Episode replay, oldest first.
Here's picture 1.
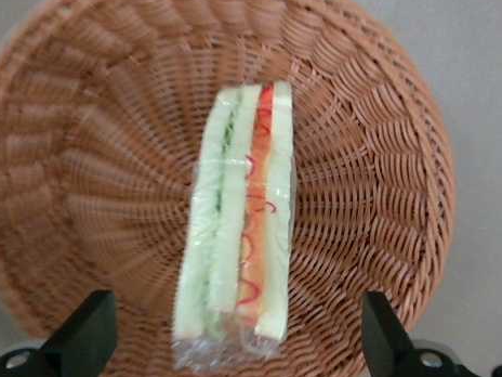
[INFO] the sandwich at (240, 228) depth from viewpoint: 20 centimeters
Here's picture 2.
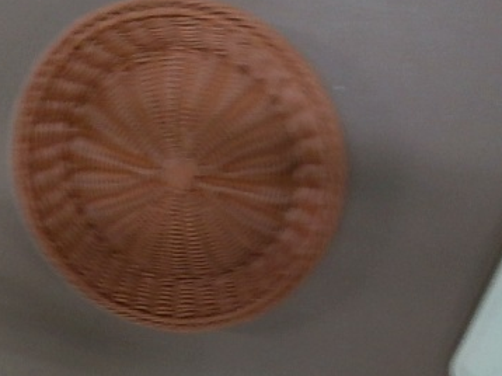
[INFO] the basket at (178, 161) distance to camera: 51 centimeters
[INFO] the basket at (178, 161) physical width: 29 centimeters
